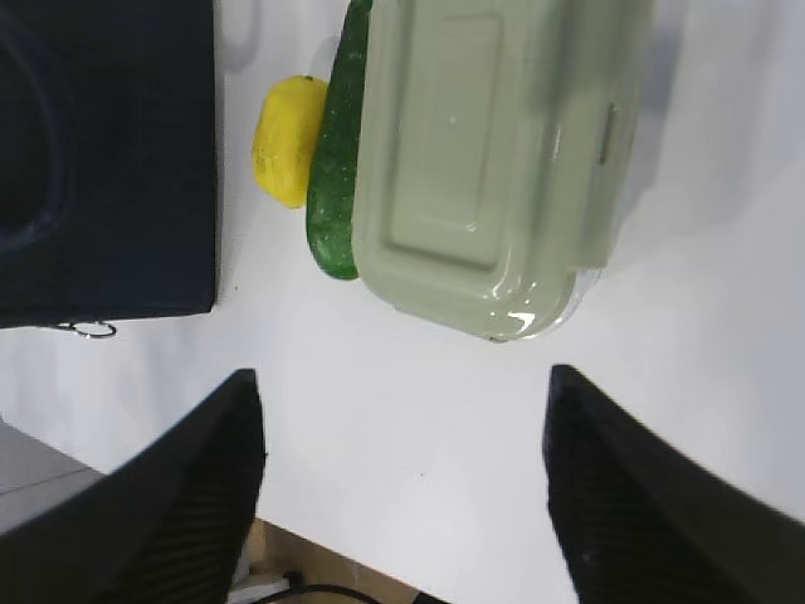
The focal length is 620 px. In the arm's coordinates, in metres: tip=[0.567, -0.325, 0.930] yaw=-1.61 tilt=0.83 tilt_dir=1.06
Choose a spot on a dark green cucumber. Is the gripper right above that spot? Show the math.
Dark green cucumber: pixel (337, 164)
Going straight down, the gripper lands at: (673, 320)
Gap right in the image ≈ -0.139 m
Gap up in the image ≈ 0.065 m
Image right, in the arm's axes = (cos(yaw), sin(yaw)) = (cos(-1.61), sin(-1.61)) = (-0.039, -0.999)
Image up, in the arm's axes = (-sin(yaw), cos(yaw)) = (0.999, -0.039)
Move = gap right × image right + gap up × image up = -0.139 × (-0.039, -0.999) + 0.065 × (0.999, -0.039) = (0.070, 0.136) m
Target = tip + move = (0.567, -0.325) + (0.070, 0.136) = (0.637, -0.189) m
Length of the move = √(0.070² + 0.136²) = 0.153 m
Lined up (within 0.02 m)? 0.153 ≥ 0.02, so no
